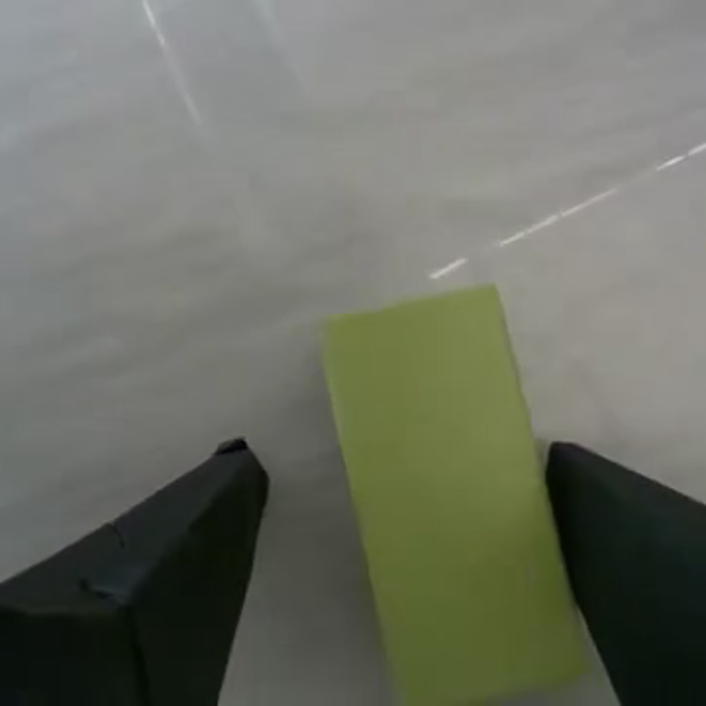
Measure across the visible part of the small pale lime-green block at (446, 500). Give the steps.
True size ≈ 2.7 cm
Edge pixels: (359, 520), (541, 480)
Size in pixels = √((541 − 359)² + (520 − 480)²) = 186 px
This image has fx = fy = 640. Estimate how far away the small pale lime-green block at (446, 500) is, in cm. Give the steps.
Depth = focal length × true size ÷ size in pixels = 640 × 2.7 ÷ 186 = 9.3 cm
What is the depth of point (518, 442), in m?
0.09
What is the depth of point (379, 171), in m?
0.12
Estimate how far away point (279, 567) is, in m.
0.11
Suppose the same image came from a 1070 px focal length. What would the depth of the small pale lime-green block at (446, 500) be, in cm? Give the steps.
Depth = focal length × true size ÷ size in pixels = 1070 × 2.7 ÷ 186 = 15.5 cm
